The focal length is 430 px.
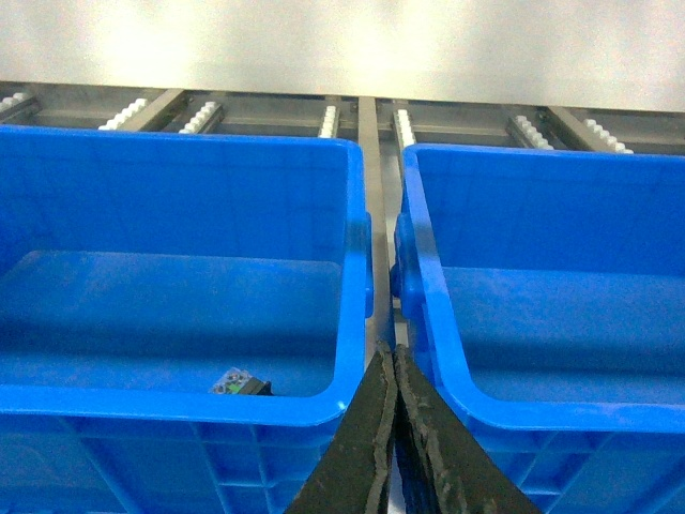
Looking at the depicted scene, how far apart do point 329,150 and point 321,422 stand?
306 mm

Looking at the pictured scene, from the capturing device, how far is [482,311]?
0.489m

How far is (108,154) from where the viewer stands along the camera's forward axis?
17.67 inches

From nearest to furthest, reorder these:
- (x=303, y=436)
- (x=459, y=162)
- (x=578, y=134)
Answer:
(x=303, y=436) < (x=459, y=162) < (x=578, y=134)

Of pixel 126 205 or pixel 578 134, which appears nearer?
pixel 126 205

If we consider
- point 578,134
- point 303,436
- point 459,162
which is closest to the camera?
point 303,436

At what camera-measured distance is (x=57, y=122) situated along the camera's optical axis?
101.1cm

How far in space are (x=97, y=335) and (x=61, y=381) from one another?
0.056 m

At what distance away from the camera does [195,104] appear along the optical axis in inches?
39.46

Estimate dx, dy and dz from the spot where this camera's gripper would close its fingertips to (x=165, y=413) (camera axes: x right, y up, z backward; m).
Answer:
(-0.093, -0.042, -0.095)

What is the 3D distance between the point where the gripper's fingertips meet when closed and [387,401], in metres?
0.019

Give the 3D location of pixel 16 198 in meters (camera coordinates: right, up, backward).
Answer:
(-0.379, 0.084, -0.488)

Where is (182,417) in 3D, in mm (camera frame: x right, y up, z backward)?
(-76, -66, -195)

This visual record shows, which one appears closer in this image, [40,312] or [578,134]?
[40,312]

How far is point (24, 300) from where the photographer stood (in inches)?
18.76

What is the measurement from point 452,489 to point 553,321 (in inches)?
18.59

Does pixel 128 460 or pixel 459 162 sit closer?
pixel 128 460

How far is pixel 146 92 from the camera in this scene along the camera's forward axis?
1.005m

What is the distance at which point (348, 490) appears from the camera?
0.062 m

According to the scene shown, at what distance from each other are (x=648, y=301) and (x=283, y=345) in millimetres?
430

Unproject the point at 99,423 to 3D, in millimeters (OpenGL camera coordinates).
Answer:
(-122, -74, -210)

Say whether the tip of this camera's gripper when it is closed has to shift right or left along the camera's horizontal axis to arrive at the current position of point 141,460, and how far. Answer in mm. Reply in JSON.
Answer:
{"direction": "left", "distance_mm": 124}

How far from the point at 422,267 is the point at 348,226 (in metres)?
0.069

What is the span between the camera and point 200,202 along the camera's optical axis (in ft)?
1.584

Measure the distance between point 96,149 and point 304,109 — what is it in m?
0.637

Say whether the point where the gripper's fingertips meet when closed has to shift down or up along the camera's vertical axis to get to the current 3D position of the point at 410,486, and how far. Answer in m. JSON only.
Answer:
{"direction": "down", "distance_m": 0.018}

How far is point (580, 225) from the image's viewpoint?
500 millimetres
